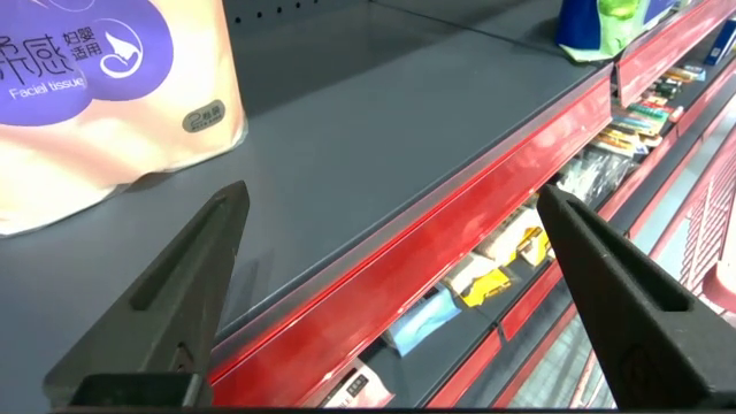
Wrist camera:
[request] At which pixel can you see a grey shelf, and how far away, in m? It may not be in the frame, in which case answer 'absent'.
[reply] column 380, row 127, 0.238m
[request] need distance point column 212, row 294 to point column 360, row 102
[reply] roughly 0.194m
